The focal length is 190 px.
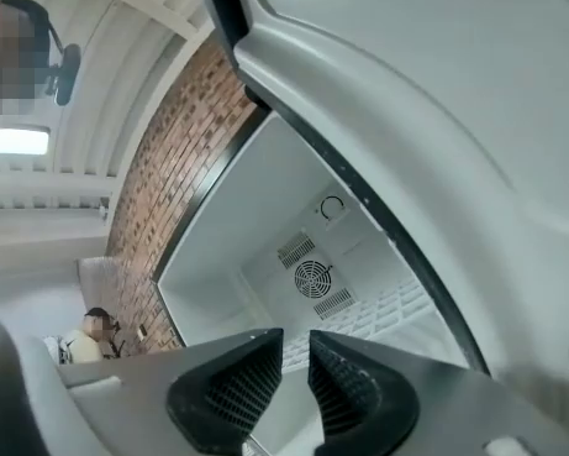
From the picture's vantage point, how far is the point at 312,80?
0.225 ft

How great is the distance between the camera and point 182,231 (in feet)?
0.842

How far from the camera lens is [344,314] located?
0.338 m

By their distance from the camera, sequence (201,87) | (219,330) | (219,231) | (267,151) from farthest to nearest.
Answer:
1. (201,87)
2. (219,330)
3. (219,231)
4. (267,151)

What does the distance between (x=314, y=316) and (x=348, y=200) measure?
259mm

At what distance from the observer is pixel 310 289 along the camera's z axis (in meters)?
0.378

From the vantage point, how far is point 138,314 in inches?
48.06

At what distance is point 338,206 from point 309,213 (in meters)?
0.062

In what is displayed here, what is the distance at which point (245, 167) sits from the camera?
20.8cm

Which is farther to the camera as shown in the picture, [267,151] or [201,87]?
[201,87]

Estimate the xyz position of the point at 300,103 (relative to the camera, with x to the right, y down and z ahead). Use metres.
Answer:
(0.006, -0.053, 0.072)

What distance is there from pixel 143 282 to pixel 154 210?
0.535 m

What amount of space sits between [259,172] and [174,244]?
0.175 m

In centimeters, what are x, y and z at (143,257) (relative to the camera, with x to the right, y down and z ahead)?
(-93.2, 18.1, 107.2)

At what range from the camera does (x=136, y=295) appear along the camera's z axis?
120.2cm

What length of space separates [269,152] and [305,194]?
150 mm

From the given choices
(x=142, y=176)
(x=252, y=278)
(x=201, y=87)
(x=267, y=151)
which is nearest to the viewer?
(x=267, y=151)

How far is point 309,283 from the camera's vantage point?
0.378 metres

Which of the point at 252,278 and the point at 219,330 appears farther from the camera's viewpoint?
the point at 252,278

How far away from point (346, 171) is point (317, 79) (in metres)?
0.042

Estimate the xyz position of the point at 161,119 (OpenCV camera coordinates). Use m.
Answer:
(-0.766, -0.678, 0.970)

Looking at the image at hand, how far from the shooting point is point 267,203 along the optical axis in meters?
0.295

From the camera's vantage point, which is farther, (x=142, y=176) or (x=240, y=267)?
(x=142, y=176)
